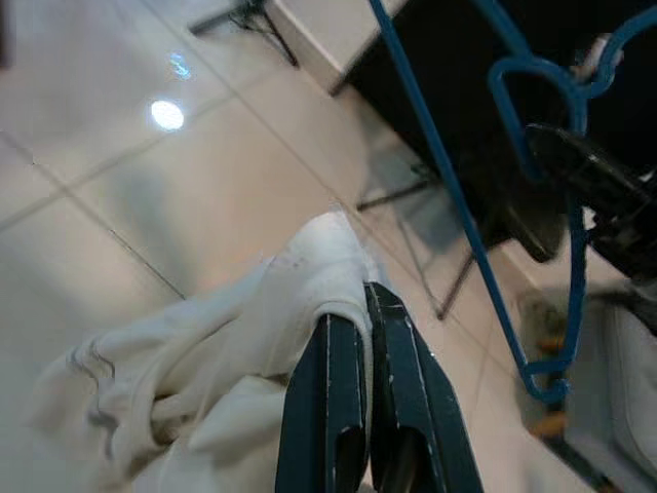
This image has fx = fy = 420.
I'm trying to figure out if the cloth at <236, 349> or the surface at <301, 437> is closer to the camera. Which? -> The surface at <301, 437>.
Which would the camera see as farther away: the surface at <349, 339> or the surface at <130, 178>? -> The surface at <130, 178>.
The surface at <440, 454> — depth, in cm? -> About 6.4 centimeters.
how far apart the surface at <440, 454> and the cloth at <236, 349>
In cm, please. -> About 7.0 centimeters.
